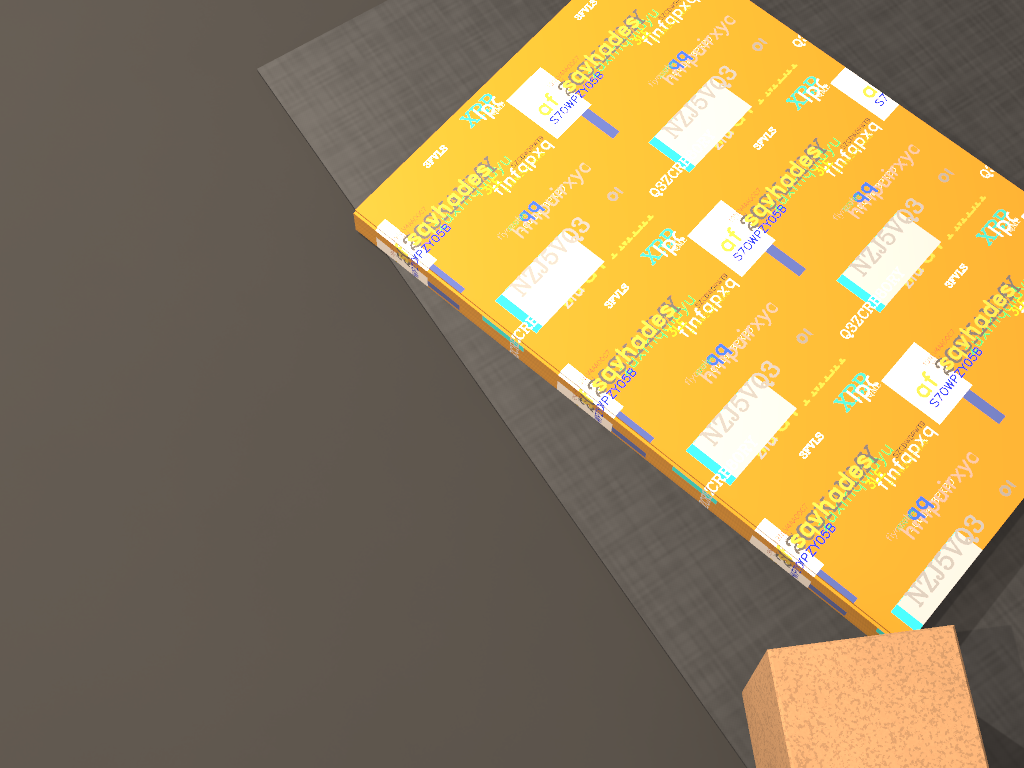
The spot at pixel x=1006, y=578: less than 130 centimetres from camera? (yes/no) Yes.
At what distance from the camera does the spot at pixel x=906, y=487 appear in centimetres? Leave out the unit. 56.3
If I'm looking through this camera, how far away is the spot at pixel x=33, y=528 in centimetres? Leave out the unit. 56.8
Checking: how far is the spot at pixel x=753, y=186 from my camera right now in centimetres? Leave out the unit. 60.6
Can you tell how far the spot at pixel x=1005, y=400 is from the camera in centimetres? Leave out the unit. 57.6
